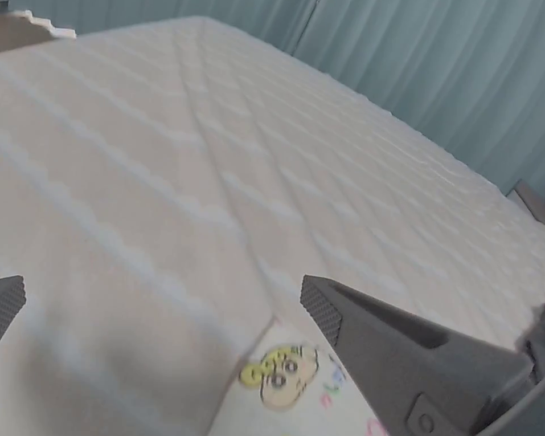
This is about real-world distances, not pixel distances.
The distance from pixel (216, 14) to pixel (318, 76) is 55.4 cm.
A straight line from pixel (367, 280) to pixel (62, 83) would be 41.2 cm long.
Of pixel (367, 280) and pixel (318, 76), the shallower in depth is pixel (367, 280).
Along the camera's viewing axis, pixel (358, 143) is 58.4 cm out.
In terms of distance to the camera, between pixel (406, 224) and pixel (322, 192) the larger belongs to pixel (406, 224).
In this photo, of pixel (62, 83) and pixel (216, 14), the one closer to the camera is pixel (62, 83).
Straight-line distance, pixel (322, 192) to pixel (358, 143): 24.9 cm.
